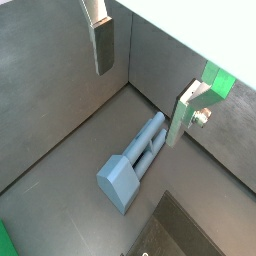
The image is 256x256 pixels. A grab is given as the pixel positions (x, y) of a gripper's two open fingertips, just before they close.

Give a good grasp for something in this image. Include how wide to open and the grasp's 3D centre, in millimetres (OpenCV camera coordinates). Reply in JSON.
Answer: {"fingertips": [[103, 155], [150, 169]], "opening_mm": 86, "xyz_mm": [3, 44, 279]}

